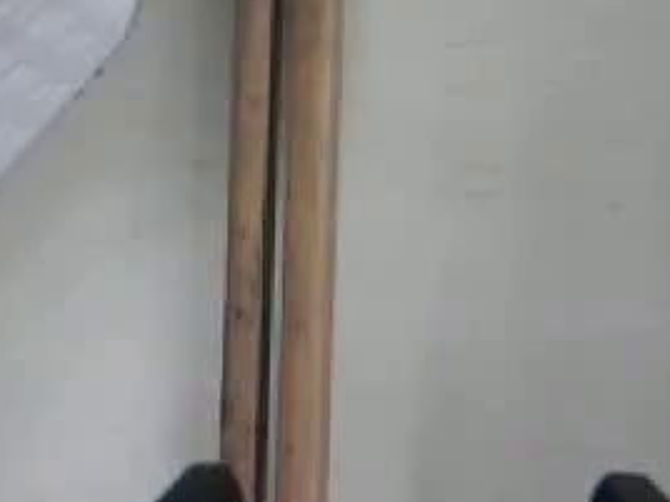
depth at the chopsticks located at (301,76) (inches) = 7.8
the chopsticks located at (301,76) to pixel (538,310) dist (inches) = 2.1
sensor-to-pixel (196,216) distance (inches) = 7.9
true distance pixel (463,108) to pixel (623,363) (inches) = 1.9
pixel (311,26) depth estimate (inches) = 7.7
range pixel (311,26) to pixel (531,335) (inches) = 2.4
pixel (653,293) depth estimate (inches) = 7.6
